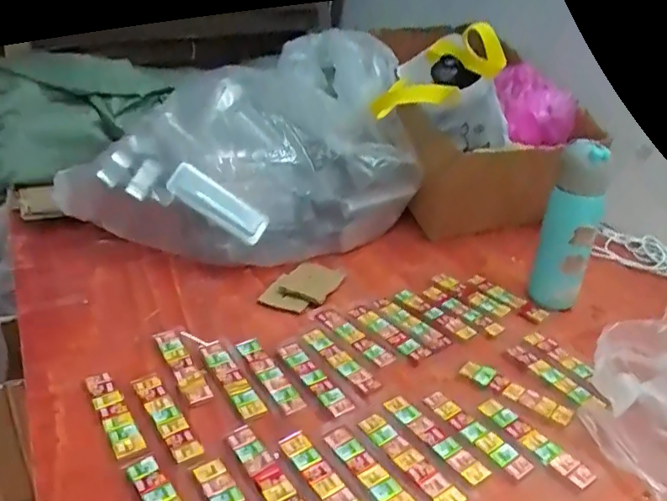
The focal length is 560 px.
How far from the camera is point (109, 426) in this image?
519 mm

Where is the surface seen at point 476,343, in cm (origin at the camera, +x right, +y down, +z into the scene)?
(17.1, 11.1, 66.3)

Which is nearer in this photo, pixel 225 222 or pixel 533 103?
pixel 225 222

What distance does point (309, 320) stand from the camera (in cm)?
69.8

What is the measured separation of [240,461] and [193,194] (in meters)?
0.369

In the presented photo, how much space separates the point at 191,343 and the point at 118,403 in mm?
112

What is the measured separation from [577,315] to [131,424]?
0.561 metres

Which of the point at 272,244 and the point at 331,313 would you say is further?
the point at 272,244

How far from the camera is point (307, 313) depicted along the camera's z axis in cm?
70.9

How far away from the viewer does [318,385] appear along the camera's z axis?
0.584m

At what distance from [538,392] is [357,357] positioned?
19.7cm

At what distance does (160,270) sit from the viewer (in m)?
0.769

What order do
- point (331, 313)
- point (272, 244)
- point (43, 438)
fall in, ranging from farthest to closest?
point (272, 244), point (331, 313), point (43, 438)

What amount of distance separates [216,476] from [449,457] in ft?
0.681

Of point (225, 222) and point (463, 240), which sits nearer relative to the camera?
point (225, 222)

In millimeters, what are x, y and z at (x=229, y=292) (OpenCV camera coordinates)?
(-141, 58, 758)

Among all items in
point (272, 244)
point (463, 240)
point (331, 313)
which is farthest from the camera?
point (463, 240)

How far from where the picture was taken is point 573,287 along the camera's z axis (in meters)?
0.729

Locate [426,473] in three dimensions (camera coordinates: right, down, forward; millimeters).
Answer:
(81, 195, 486)

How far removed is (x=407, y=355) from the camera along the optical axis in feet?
2.074

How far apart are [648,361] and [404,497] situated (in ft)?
0.983

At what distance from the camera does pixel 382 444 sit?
516 mm

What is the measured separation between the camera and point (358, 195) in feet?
2.719
